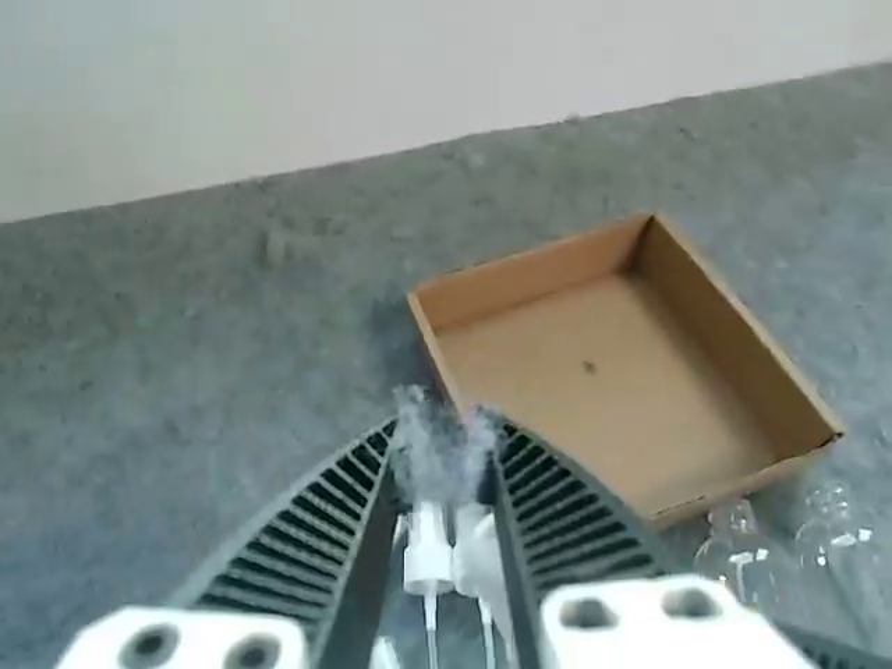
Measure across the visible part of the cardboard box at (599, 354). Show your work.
Physical size: about 15.7 cm
Edges: (518, 255), (720, 501)
Size in the image = sqrt((720 - 518)^2 + (501 - 255)^2) = 318 px
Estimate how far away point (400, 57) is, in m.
0.419
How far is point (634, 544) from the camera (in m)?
0.090
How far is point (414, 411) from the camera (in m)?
0.125
